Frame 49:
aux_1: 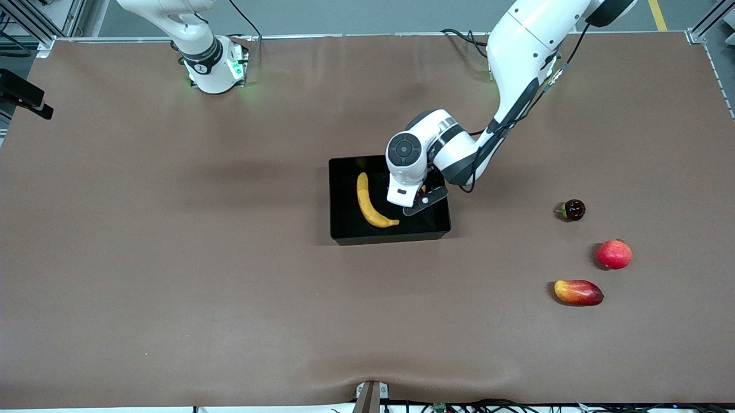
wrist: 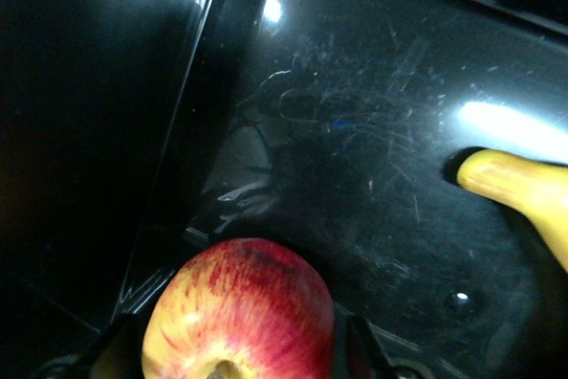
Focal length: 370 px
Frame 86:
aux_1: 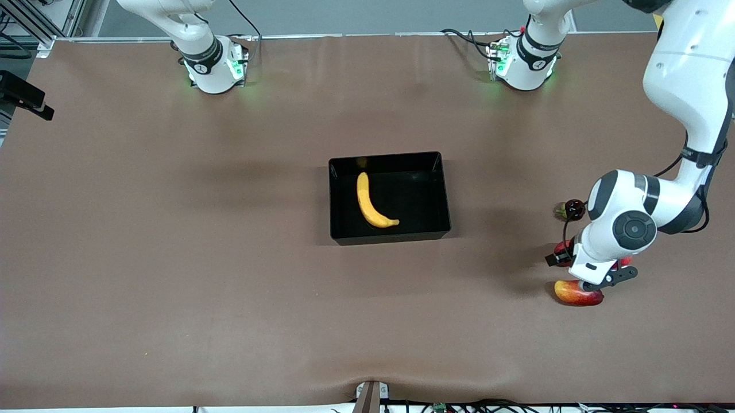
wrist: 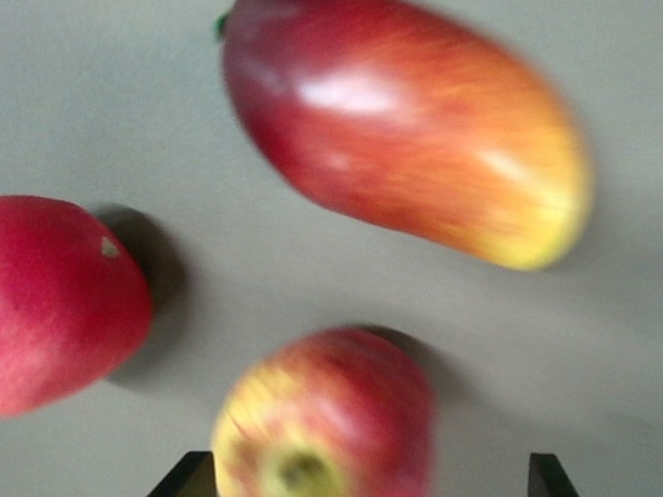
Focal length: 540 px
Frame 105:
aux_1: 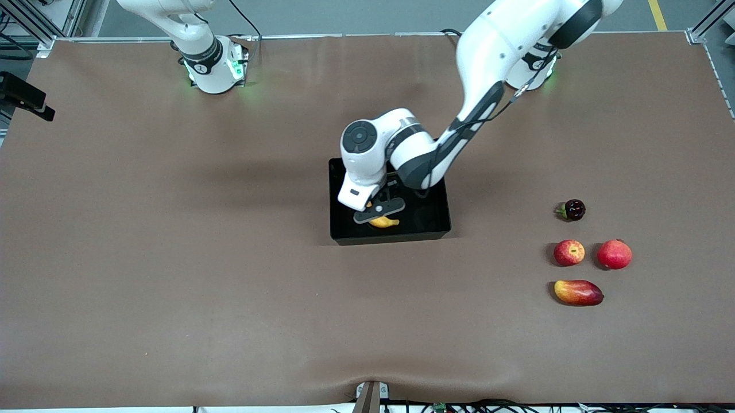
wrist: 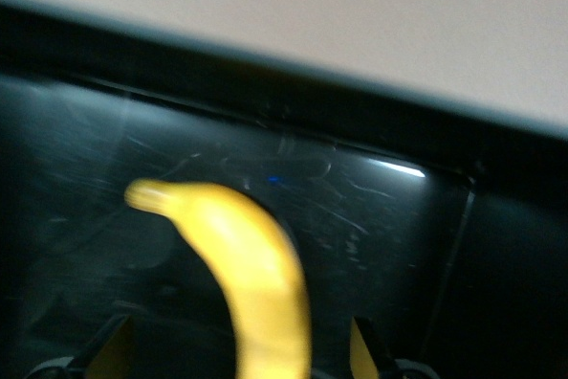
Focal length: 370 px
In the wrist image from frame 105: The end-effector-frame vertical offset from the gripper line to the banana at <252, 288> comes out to 0.02 m up.
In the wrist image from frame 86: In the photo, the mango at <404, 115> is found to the right of the gripper.
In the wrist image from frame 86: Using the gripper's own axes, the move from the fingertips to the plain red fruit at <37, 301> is 0.11 m left, 0.06 m up and 0.01 m forward.
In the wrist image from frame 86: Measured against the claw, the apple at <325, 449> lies left.
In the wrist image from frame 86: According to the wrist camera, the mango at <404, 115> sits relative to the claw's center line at 0.11 m up.
